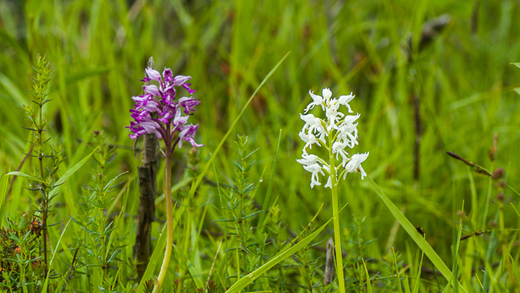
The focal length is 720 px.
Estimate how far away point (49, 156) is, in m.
0.599
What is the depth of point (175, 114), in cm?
55.0
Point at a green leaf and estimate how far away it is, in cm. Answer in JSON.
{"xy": [260, 272], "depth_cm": 54.2}
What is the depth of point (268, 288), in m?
0.643
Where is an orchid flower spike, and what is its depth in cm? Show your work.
Location: (330, 138)
Edges: (326, 88), (330, 186)
Size in pixels = √((330 − 326)² + (186 − 88)²) = 98 px
Real size ≈ 7.2 cm
Depth = focal length × real size / size in pixels = 720 × 7.2 / 98 = 52.9 cm
